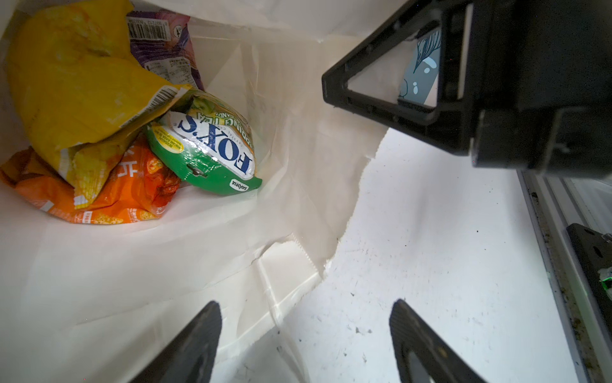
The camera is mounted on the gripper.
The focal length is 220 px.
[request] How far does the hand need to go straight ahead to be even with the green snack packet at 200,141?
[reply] Looks like 12.7 centimetres.
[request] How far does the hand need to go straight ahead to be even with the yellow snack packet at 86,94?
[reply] Looks like 10.4 centimetres.
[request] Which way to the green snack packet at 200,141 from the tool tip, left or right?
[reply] Should be left.
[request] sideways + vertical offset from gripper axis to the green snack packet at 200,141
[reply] To line the gripper up with the green snack packet at 200,141 in its own frame, it should move 9.3 centimetres left and 3.5 centimetres up.
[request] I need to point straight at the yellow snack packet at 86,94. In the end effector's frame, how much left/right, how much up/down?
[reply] The gripper should go 15.7 centimetres left and 7.4 centimetres up.
